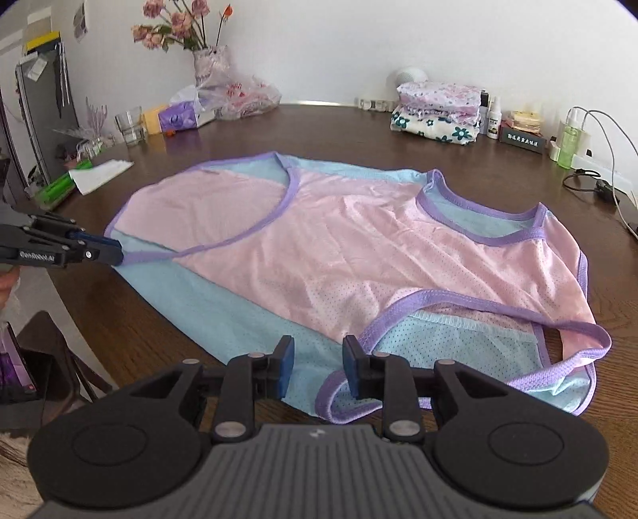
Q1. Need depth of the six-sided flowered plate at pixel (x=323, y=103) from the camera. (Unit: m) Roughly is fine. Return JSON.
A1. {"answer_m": null}

